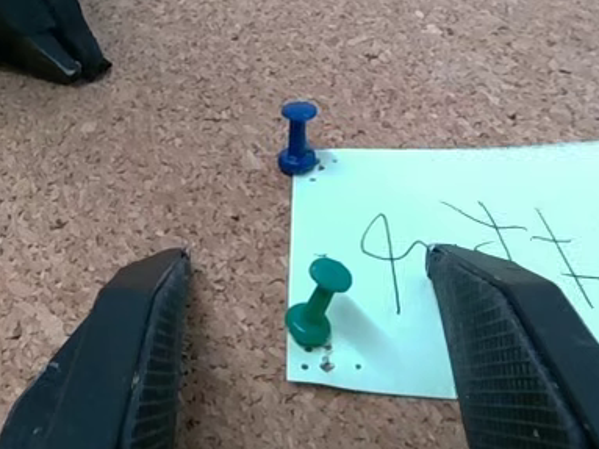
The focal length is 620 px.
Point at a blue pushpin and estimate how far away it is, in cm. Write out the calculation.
Pixel: (299, 138)
Endpoints: (297, 100), (297, 174)
Apparent size = 174 - 100 = 74 px
Physical size ≈ 1.4 cm
Distance from the camera = focal length · physical size / apparent size = 620 · 1.4 / 74 = 11.7 cm
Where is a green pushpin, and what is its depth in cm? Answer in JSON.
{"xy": [315, 307], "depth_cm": 9.5}
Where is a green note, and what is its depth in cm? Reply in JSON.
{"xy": [479, 190], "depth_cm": 11.7}
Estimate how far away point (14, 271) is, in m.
0.107
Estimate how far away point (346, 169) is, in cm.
12.1
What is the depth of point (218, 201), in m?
0.116
